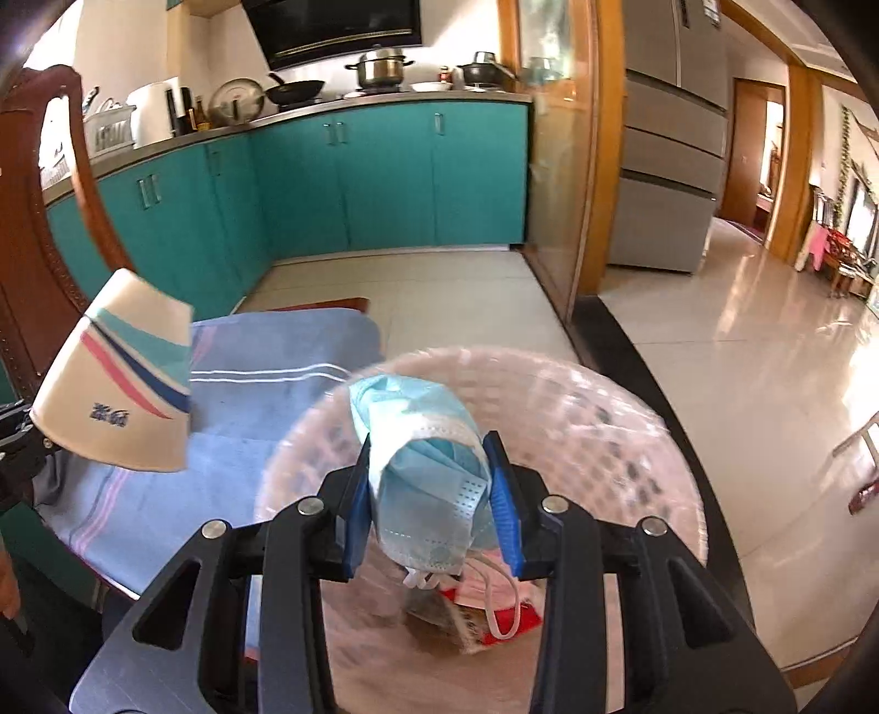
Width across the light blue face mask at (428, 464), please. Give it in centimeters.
3.7 cm
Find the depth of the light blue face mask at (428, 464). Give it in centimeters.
Estimated at 10.1 cm.
